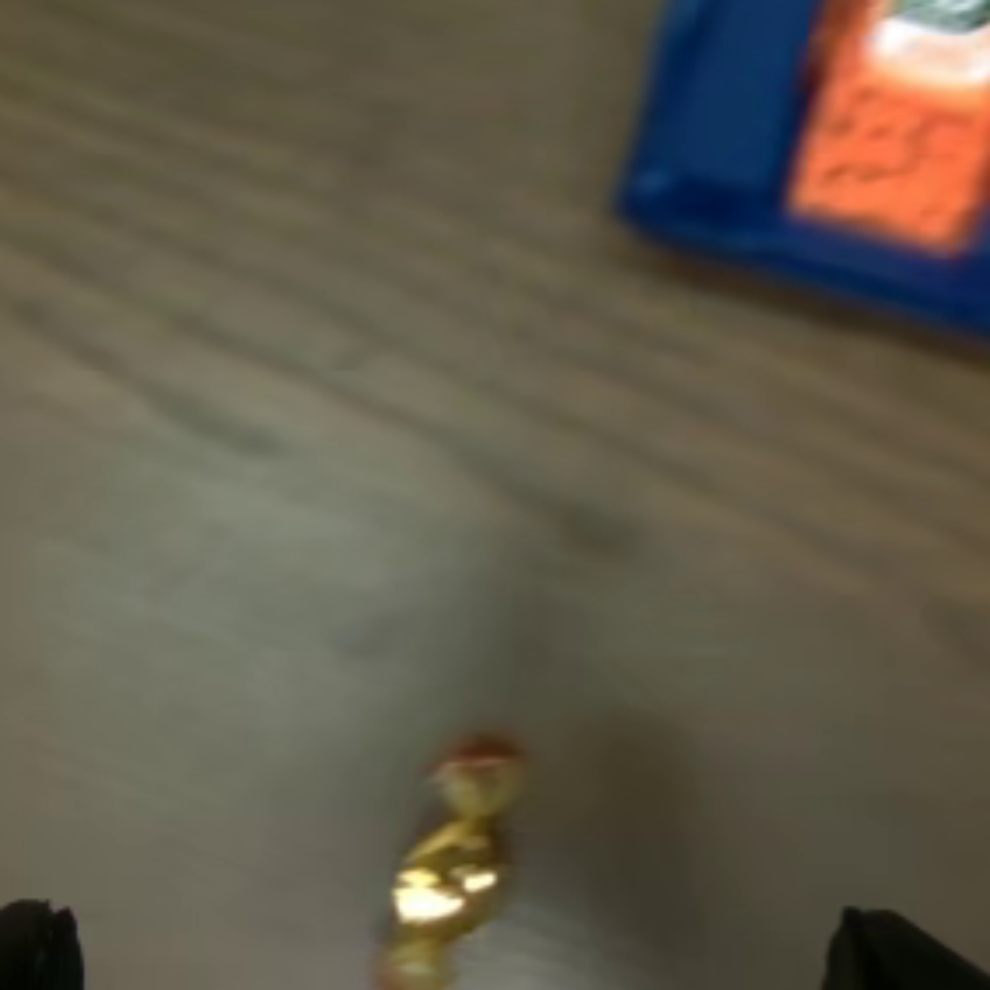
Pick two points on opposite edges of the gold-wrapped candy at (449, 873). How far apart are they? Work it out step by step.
Actual size ≈ 2.1 cm
Opposite edges: (406, 857), (501, 893)
Size in the image = √((501 − 406)² + (893 − 857)²) = 102 px
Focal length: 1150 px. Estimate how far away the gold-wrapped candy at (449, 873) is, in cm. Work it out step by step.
Distance = focal length × actual size / size in the image = 1150 × 2.1 / 102 = 23.7 cm
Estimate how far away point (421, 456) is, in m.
0.250
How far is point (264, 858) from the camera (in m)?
0.247
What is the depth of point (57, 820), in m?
0.249
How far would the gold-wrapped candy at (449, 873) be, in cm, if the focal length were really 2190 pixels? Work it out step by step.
Distance = focal length × actual size / size in the image = 2190 × 2.1 / 102 = 45.1 cm
